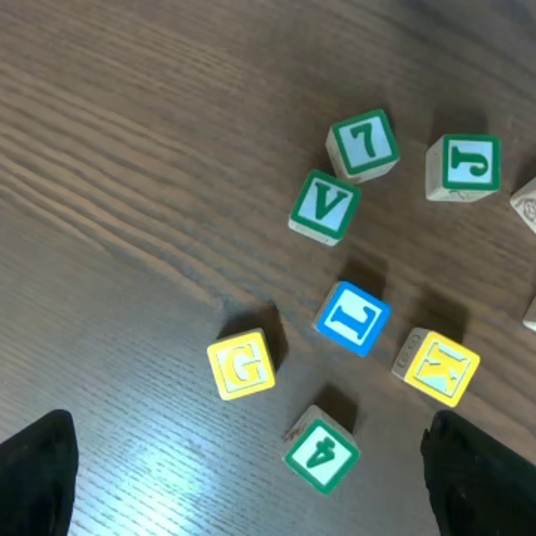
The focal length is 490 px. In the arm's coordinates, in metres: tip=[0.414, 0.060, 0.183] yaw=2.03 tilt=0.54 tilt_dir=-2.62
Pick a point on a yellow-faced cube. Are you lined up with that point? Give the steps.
Yellow-faced cube: at (240, 362)
Where the gripper would land: (254, 358)
Gap right in the picture ≈ -0.008 m
Gap up in the picture ≈ -0.002 m
Picture right, in the arm's axes = (cos(yaw), sin(yaw)) = (cos(2.03), sin(2.03)) = (-0.443, 0.896)
Picture up, in the arm's axes = (-sin(yaw), cos(yaw)) = (-0.896, -0.443)
Move = gap right × picture right + gap up × picture up = -0.008 × (-0.443, 0.896) + (-0.002) × (-0.896, -0.443) = (0.005, -0.006) m
Target = tip + move = (0.414, 0.060) + (0.005, -0.006) = (0.419, 0.054) m
Length of the move = √(0.005² + (-0.006)²) = 0.008 m
Lined up (within 0.02 m)? 0.008 < 0.02, so yes
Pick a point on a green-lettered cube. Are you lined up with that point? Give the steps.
Green-lettered cube: at (462, 158)
Where the gripper would land: (254, 358)
Gap right in the picture ≈ 0.110 m
Gap up in the picture ≈ 0.106 m
Picture right, in the arm's axes = (cos(yaw), sin(yaw)) = (cos(2.03), sin(2.03)) = (-0.443, 0.896)
Picture up, in the arm's axes = (-sin(yaw), cos(yaw)) = (-0.896, -0.443)
Move = gap right × picture right + gap up × picture up = 0.110 × (-0.443, 0.896) + 0.106 × (-0.896, -0.443) = (-0.144, 0.052) m
Target = tip + move = (0.414, 0.060) + (-0.144, 0.052) = (0.270, 0.112) m
Length of the move = √((-0.144)² + 0.052²) = 0.153 m
Lined up (within 0.02 m)? 0.153 ≥ 0.02, so no
